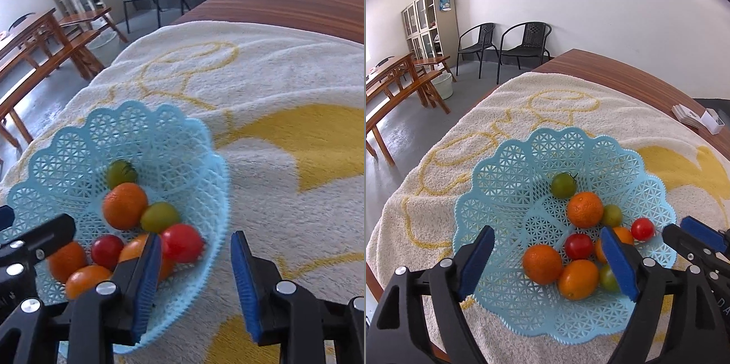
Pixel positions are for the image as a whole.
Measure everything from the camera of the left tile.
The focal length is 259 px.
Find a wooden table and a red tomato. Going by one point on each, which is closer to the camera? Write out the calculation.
Wooden table: at (303, 1), depth ~ 40.2 cm
Red tomato: at (182, 243), depth ~ 15.0 cm
Compare the depths: 15.0 < 40.2
Closer to the camera: red tomato
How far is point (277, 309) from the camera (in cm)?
7.1
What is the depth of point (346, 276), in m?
0.146
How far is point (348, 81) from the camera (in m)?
0.245
